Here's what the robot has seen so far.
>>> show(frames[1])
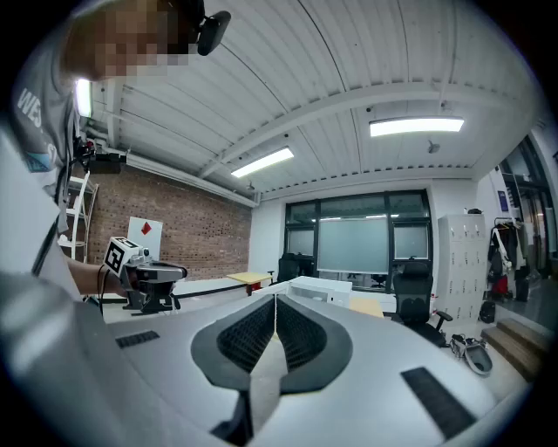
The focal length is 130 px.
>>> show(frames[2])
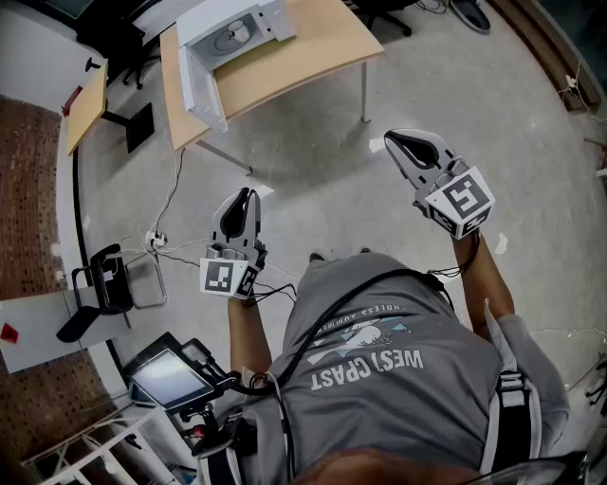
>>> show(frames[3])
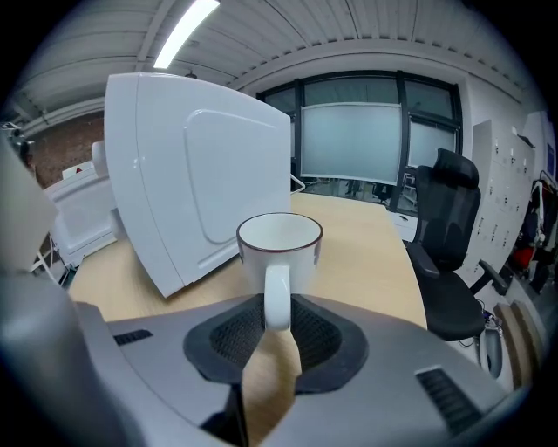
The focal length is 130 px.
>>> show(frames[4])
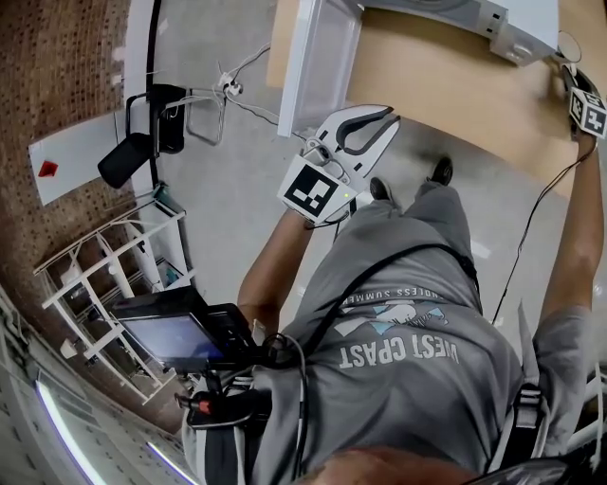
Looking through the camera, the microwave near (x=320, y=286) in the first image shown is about 0.87 m away.
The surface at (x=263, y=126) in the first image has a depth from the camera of 1.59 m.
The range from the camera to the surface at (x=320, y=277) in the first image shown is 3.21 m.
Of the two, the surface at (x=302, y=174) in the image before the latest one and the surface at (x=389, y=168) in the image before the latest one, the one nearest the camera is the surface at (x=389, y=168) in the image before the latest one.
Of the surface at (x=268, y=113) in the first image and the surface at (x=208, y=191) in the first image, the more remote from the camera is the surface at (x=208, y=191) in the first image.
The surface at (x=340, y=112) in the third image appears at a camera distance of 1.60 m.
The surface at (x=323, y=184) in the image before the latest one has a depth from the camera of 2.36 m.
